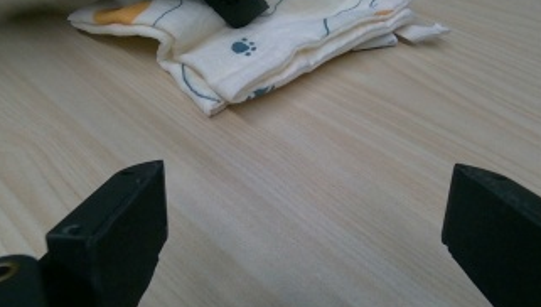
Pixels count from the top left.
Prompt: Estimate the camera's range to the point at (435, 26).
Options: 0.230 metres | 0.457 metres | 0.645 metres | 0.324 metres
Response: 0.230 metres

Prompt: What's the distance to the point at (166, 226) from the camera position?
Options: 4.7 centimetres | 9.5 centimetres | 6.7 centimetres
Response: 9.5 centimetres

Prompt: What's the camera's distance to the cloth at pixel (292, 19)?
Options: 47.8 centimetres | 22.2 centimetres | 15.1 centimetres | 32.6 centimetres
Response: 22.2 centimetres

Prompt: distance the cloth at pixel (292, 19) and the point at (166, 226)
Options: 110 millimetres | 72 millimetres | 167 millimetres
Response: 167 millimetres

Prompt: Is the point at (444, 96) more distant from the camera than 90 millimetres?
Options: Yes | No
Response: Yes

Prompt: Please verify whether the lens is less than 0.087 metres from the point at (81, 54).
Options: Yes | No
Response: No

